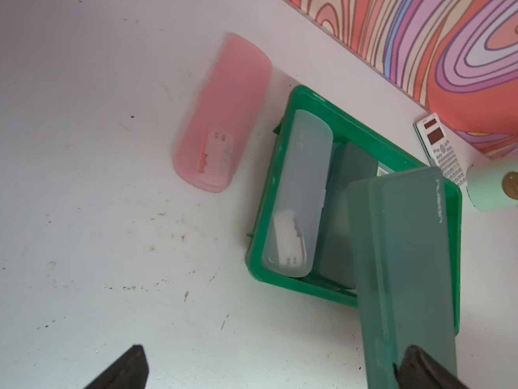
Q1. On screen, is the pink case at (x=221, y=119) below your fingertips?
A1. no

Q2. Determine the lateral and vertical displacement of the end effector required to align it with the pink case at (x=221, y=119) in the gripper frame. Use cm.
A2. 6.5 cm left and 3.5 cm up

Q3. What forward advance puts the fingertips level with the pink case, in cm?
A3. 29.3 cm

